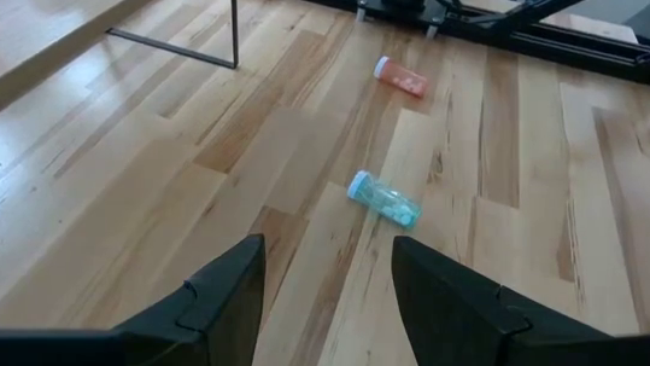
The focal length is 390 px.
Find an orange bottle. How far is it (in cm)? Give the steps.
Pixel: (390, 73)
Endpoints: (376, 64), (425, 89)
Size in the image = sqrt((425 - 376)^2 + (89 - 64)^2) = 55 px
True size: about 6.5 cm
Distance from the camera = focal length * true size / size in the image = 390 * 6.5 / 55 = 46.1 cm
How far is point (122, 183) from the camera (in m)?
0.346
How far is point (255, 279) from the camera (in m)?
0.087
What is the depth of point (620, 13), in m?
1.609
